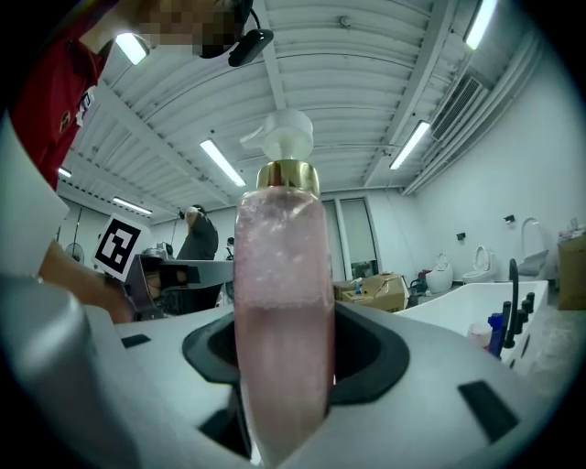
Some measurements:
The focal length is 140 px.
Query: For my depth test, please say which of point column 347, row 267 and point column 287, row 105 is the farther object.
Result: point column 347, row 267
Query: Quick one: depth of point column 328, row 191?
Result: 3.58 m
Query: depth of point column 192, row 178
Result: 2.27 m
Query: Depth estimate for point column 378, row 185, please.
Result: 3.21 m
